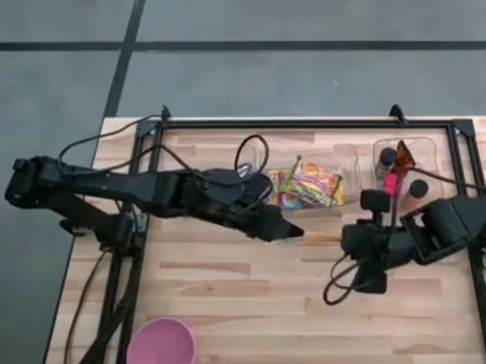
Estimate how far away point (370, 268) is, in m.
0.598
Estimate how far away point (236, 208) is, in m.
0.698
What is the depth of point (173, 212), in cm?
65.3
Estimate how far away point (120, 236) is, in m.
0.892
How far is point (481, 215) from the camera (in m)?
0.585
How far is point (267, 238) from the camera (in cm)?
65.2
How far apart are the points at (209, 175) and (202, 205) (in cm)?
5.7
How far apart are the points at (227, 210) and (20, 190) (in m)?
0.350
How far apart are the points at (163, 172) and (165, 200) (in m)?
0.050
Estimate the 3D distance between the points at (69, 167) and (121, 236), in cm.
28.8
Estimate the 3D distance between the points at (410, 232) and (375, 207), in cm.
12.5
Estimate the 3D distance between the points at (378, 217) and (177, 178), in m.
0.363
